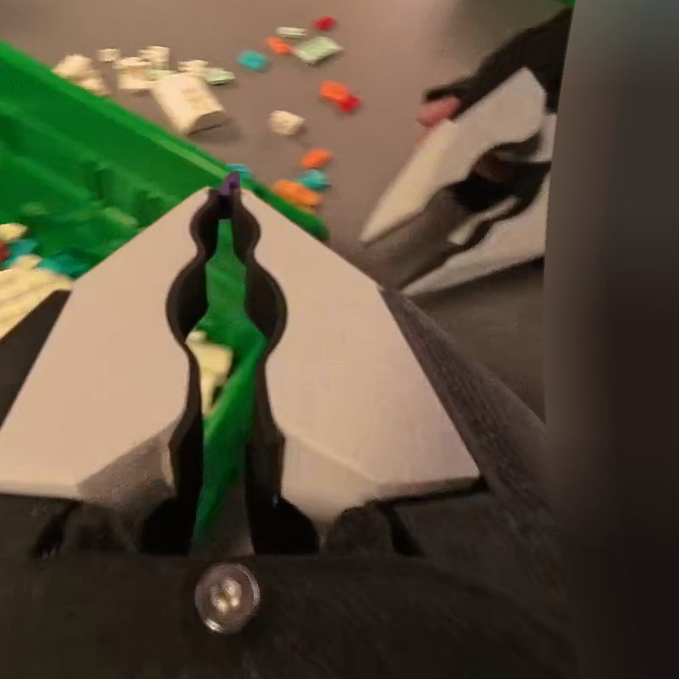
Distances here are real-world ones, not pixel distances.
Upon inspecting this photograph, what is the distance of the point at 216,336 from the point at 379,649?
198mm

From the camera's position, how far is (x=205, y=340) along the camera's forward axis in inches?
9.49

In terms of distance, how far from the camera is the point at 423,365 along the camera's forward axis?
87mm

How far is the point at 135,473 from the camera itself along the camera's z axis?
66 millimetres

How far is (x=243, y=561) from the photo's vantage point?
57mm

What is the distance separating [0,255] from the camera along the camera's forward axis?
21.3 cm

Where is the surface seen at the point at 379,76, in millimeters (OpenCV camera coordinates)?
(29, -202, 378)

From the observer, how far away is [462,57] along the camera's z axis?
42.2cm

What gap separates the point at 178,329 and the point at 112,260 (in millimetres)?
24

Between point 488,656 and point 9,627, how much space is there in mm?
44

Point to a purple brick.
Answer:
(230, 185)

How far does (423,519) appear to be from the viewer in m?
0.069

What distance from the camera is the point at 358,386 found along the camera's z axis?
0.082 meters

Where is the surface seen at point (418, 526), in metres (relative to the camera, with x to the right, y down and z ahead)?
(0.008, 0.021, 0.068)
